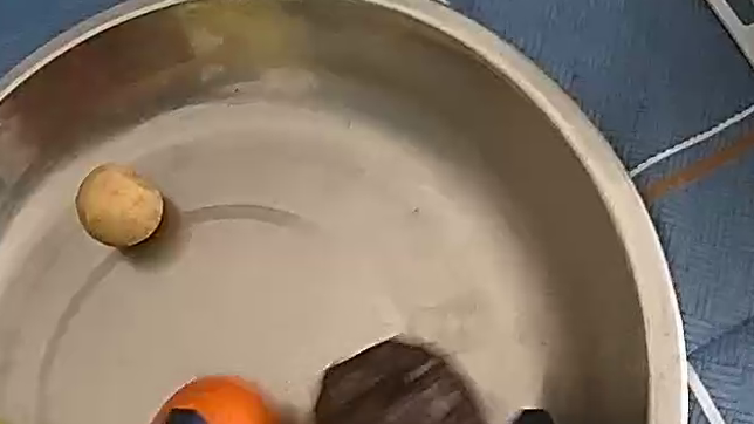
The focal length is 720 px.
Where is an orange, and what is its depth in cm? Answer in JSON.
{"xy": [241, 423], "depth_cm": 14.5}
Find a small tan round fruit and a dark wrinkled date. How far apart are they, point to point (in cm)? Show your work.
Small tan round fruit: at (118, 206), depth ≈ 19.1 cm
Dark wrinkled date: at (398, 418), depth ≈ 13.7 cm
Difference in the image plane ≈ 8.6 cm
Depth difference = 19.1 − 13.7 = 5.4 cm
Distance = √(difference in the image plane² + depth difference²) = √(8.6² + 5.4²) = 10.2 cm
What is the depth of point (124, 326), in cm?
19.6
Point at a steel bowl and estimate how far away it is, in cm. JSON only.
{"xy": [365, 170], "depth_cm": 19.4}
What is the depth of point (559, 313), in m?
0.160
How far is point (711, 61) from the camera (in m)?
0.185
